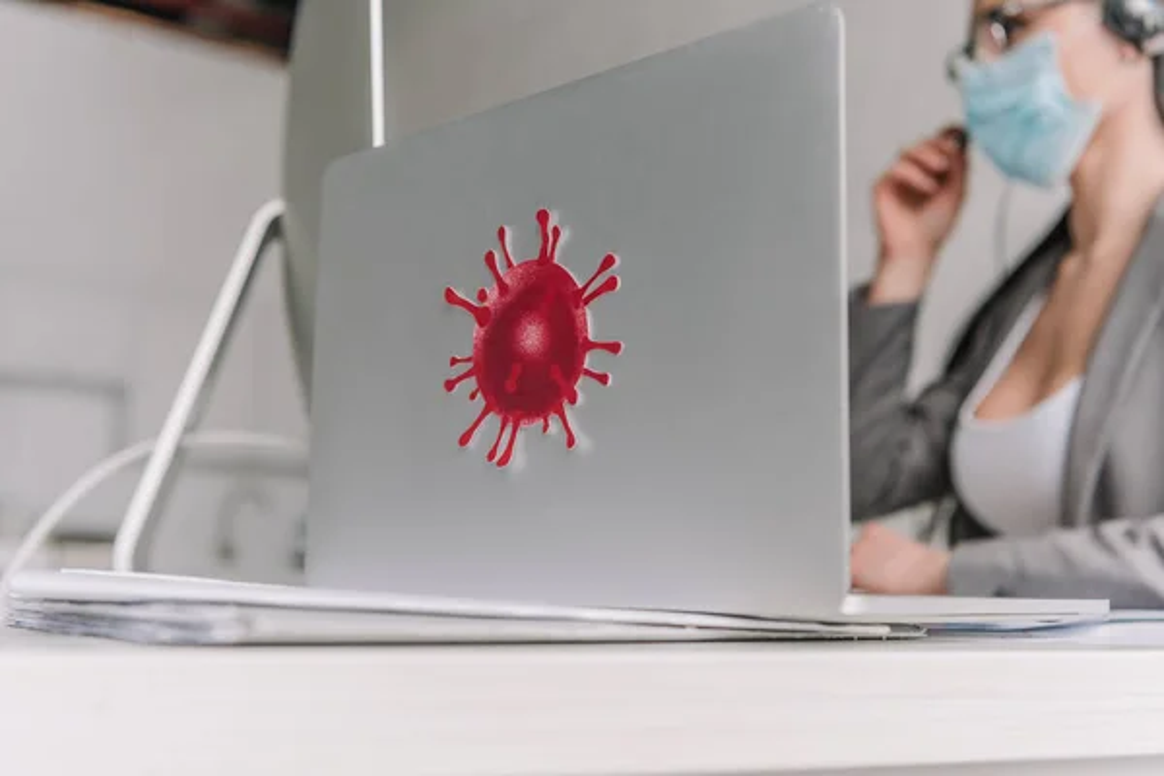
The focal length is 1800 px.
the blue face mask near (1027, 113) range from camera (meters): 1.47
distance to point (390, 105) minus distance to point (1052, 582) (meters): -0.30
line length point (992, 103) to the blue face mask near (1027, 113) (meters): 0.04
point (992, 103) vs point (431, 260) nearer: point (431, 260)
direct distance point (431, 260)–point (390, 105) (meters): 0.15
